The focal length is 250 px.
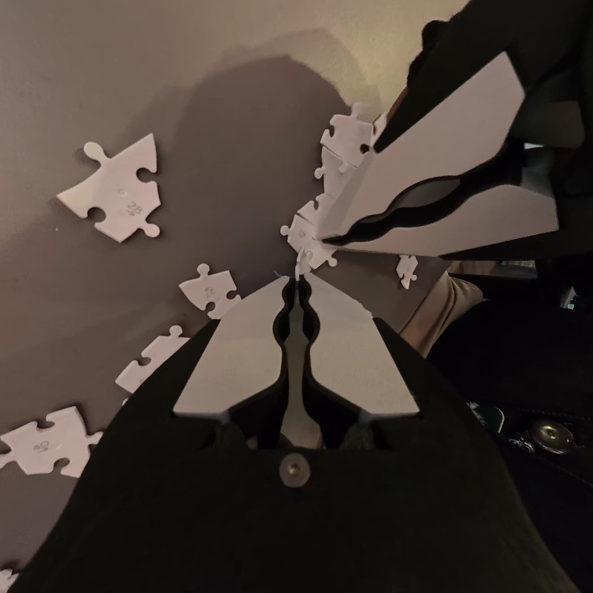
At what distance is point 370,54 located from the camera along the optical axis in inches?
5.80

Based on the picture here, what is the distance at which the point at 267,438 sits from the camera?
185mm

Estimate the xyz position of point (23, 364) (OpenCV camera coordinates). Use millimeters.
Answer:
(-107, 27, 98)

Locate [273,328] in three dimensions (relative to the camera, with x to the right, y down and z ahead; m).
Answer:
(-0.008, 0.011, 0.090)

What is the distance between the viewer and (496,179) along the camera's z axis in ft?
0.293

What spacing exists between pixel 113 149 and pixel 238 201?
0.052m

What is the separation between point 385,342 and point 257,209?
3.75 inches

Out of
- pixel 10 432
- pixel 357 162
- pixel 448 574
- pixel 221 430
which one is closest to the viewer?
pixel 448 574

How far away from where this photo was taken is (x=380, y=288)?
0.709 ft

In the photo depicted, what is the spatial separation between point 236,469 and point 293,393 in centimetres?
14.7

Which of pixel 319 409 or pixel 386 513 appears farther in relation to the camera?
pixel 319 409

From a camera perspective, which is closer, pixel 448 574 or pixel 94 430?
pixel 448 574

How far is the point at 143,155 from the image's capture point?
0.099m

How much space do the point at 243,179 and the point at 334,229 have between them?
0.053m

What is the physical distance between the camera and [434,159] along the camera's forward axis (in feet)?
0.291

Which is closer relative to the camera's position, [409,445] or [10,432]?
[409,445]

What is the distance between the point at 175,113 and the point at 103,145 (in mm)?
31

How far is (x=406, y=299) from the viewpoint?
0.801 ft

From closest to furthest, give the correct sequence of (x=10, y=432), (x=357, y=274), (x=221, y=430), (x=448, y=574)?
(x=448, y=574)
(x=221, y=430)
(x=10, y=432)
(x=357, y=274)

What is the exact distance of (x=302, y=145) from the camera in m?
0.139

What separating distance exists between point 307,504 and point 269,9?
0.181 metres

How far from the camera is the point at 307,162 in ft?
0.473

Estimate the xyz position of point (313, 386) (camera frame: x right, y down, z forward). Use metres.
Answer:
(0.005, 0.025, 0.069)
